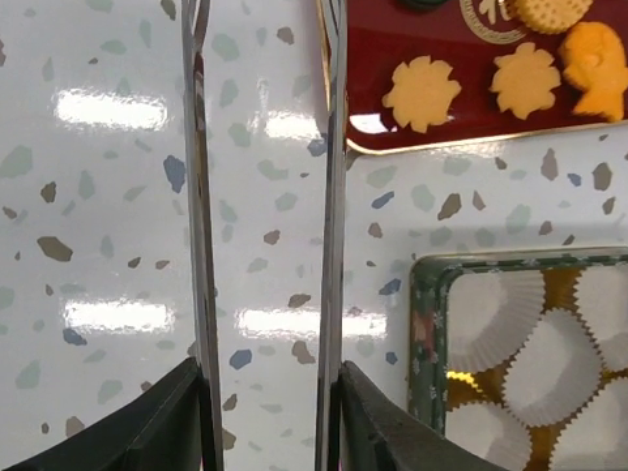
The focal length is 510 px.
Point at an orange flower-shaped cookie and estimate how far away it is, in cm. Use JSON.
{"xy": [422, 95], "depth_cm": 29.8}
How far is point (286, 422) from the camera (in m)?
0.346
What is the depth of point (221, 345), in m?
0.329
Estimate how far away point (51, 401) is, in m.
0.320
